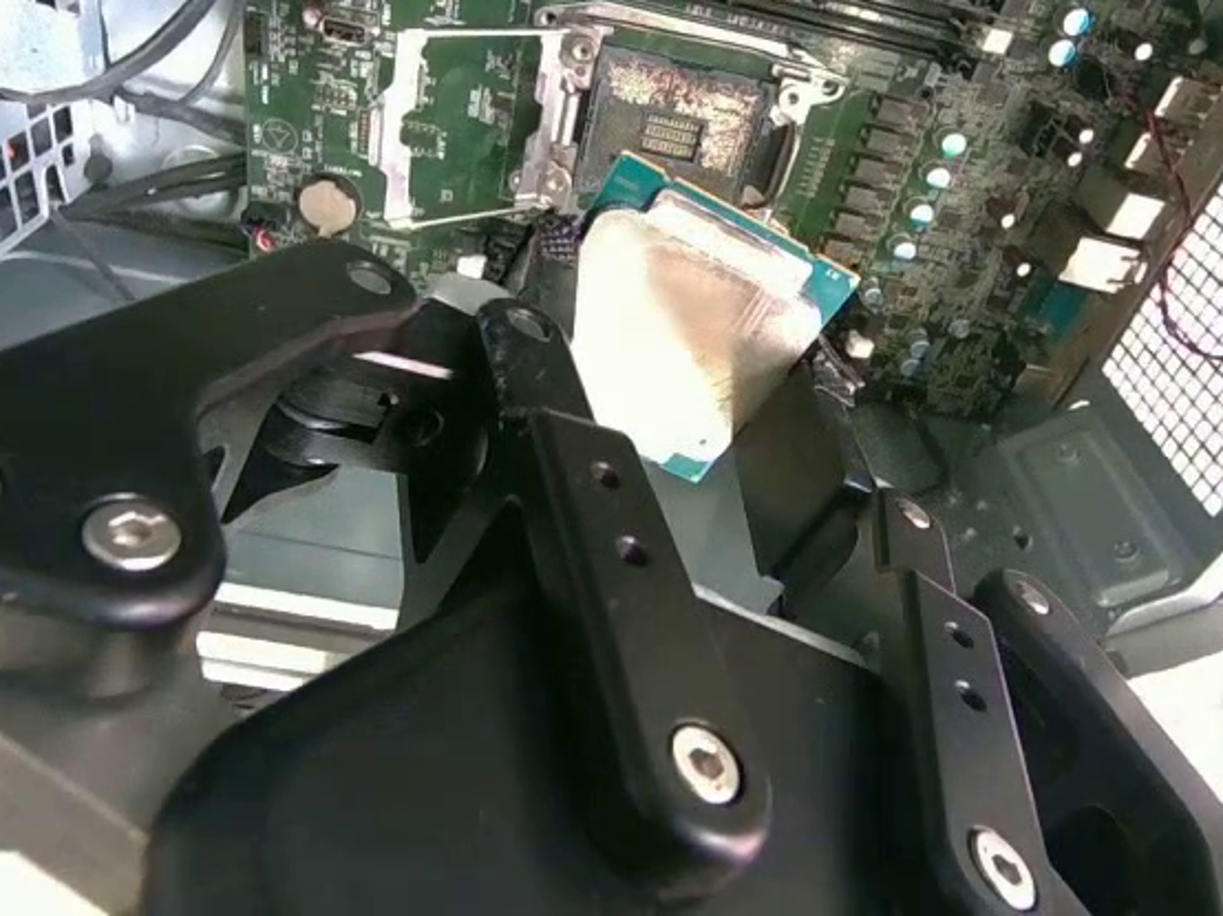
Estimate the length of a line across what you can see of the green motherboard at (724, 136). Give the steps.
Actual size ≈ 29.5 cm
Endpoints: (252, 136), (1122, 136)
Size in the image = 1122 - 252 = 870 px
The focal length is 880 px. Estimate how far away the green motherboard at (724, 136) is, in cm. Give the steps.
Depth = focal length × actual size / size in the image = 880 × 29.5 / 870 = 29.8 cm
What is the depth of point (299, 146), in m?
0.304
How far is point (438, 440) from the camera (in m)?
0.110
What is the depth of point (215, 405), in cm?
7.7
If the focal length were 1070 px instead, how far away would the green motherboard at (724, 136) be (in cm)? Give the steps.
Depth = focal length × actual size / size in the image = 1070 × 29.5 / 870 = 36.3 cm
